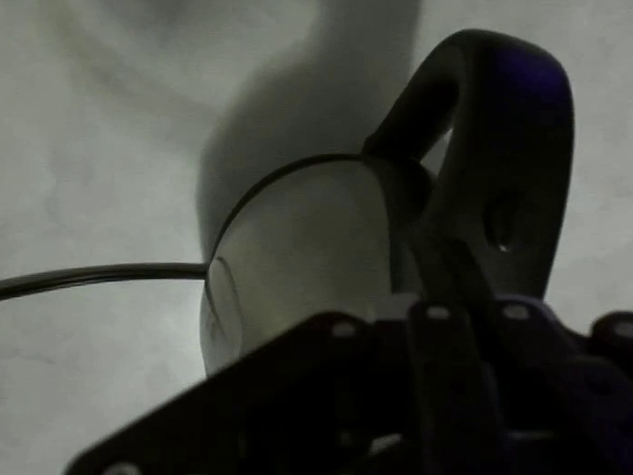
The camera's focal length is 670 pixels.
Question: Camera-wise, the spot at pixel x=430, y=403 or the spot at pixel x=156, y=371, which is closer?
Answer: spot at pixel x=430, y=403

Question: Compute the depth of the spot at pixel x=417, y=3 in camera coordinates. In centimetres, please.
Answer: 39.8

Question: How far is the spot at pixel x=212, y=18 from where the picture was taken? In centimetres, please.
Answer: 39.0

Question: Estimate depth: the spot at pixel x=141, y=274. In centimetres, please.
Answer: 41.6

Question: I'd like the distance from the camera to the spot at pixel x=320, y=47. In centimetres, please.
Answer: 39.8

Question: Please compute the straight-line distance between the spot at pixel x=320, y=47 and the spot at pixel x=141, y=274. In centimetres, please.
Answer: 17.6

